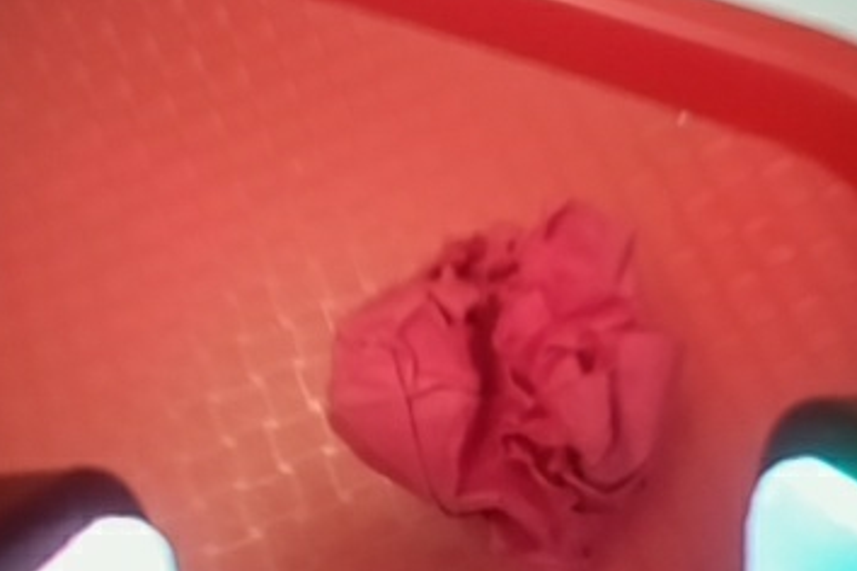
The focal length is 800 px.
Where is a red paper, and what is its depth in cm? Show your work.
Position in the image: (512, 383)
Endpoints: (431, 502), (606, 217)
Size in the image = sqrt((606 - 431)^2 + (502 - 217)^2) = 334 px
True size: about 4.6 cm
Distance = focal length * true size / size in the image = 800 * 4.6 / 334 = 11.0 cm
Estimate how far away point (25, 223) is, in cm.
16.0
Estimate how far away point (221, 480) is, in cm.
14.2
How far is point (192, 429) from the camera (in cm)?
14.5
